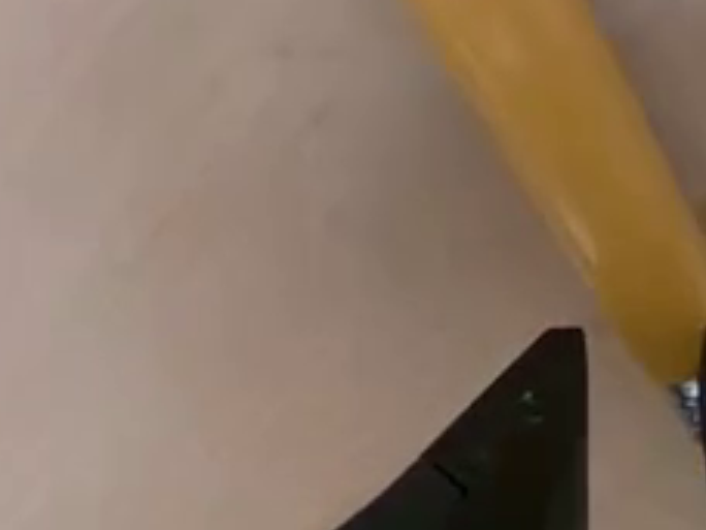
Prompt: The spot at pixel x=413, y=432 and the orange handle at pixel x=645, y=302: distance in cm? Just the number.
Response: 3.3

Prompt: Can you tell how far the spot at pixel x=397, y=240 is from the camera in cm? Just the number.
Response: 11.7

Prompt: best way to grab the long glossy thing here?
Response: Close the jaws across its narrow width.

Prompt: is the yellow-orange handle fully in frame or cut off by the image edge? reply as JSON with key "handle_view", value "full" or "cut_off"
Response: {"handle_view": "cut_off"}

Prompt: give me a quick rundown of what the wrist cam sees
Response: Close-up of a plain, pale pinkish-beige surface, a bit blurry. A glossy yellow-orange handle runs in from the top toward the right edge, with a bit of shiny metal at its lower end. A black pointed gripper finger pokes up from the bottom.

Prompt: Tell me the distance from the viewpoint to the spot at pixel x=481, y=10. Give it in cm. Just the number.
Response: 10.2

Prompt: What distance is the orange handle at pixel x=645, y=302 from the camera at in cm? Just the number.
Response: 10.8

